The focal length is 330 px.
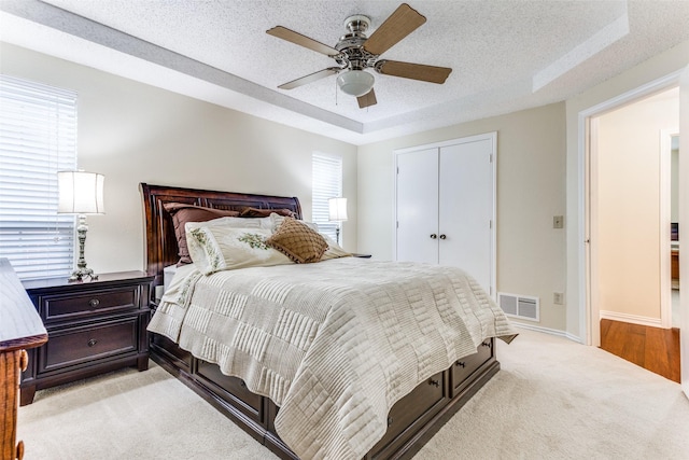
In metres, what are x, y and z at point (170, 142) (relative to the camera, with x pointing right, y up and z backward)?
(-1.67, 0.84, -3.18)

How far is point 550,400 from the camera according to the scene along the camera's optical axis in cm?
212

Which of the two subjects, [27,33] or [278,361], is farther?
[27,33]

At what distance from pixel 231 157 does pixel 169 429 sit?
2661 millimetres

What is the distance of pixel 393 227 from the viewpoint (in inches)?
190

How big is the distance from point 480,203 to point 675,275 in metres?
4.28

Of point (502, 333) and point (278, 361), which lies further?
point (502, 333)

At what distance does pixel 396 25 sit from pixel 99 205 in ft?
7.70

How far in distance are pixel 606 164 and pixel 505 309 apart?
2.17 metres

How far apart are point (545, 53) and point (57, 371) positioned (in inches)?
172

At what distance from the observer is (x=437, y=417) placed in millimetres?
1824

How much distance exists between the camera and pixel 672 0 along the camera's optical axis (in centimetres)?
190

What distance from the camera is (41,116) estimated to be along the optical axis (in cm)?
249

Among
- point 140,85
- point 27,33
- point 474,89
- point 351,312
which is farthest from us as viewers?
point 474,89

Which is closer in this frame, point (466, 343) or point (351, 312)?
point (351, 312)

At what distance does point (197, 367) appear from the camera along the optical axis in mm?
2199

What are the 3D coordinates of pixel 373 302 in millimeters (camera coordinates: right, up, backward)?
(137, -345, -1582)

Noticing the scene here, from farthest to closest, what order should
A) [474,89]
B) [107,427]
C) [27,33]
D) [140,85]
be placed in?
[474,89] > [140,85] > [27,33] > [107,427]

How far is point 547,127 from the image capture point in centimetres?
352

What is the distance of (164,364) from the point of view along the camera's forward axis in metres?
2.57

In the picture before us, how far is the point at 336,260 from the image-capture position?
2.93 metres

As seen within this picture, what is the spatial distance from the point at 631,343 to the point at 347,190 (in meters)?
3.76

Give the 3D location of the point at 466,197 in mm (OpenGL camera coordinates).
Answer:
(1521, 402, -4113)
